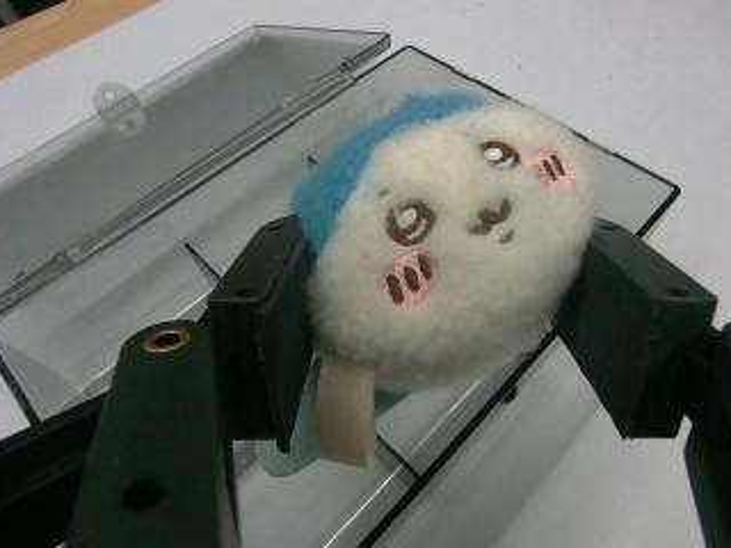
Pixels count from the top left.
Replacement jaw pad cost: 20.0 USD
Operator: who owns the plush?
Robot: Can't tell from the photo
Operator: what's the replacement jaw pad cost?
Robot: The replacement jaw pad costs 20.0 USD.
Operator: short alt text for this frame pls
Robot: Gripper holding a plush face toy
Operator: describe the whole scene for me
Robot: Two dark gripper jaws hold a fuzzy white and blue plush toy with an embroidered face. Behind it, a clear plastic case with dividers sits open on a white surface. Something light teal is partly visible beneath the toy.
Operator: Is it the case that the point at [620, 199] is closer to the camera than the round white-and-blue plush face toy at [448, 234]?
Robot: Nope.
